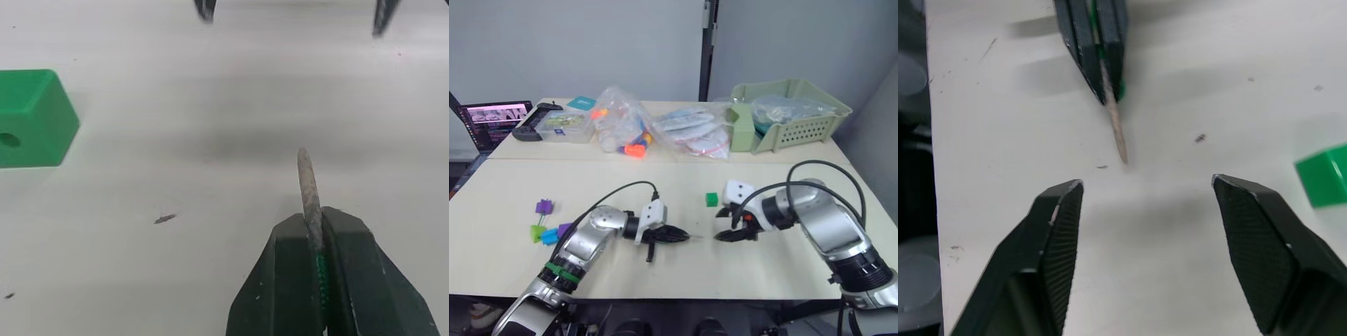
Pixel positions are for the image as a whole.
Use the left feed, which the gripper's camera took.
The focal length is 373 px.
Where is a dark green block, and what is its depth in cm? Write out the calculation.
Location: (25, 117)
Edge pixels: (29, 69), (29, 167)
Apparent span = 167 - 69 = 98 px
Actual span ≈ 3.9 cm
Distance from the camera = focal length · actual span / apparent span = 373 · 3.9 / 98 = 14.8 cm
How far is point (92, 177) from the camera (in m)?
0.149
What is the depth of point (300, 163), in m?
0.139
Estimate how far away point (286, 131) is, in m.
0.166
